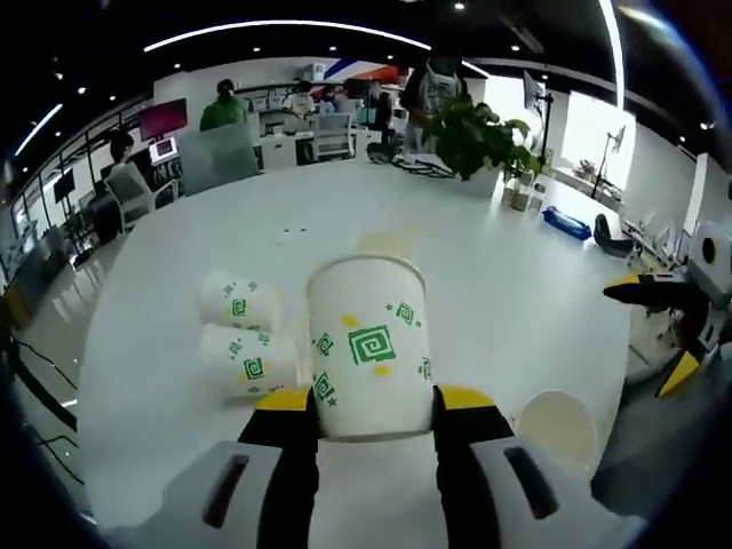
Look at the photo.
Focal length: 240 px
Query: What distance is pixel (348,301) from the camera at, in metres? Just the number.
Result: 0.101
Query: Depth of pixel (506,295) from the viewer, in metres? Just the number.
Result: 0.322
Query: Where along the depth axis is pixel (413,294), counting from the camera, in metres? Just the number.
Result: 0.112
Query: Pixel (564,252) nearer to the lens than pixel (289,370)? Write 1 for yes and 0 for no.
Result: 0
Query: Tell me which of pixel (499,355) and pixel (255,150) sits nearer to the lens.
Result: pixel (499,355)
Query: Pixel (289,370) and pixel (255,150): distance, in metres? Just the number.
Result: 2.708
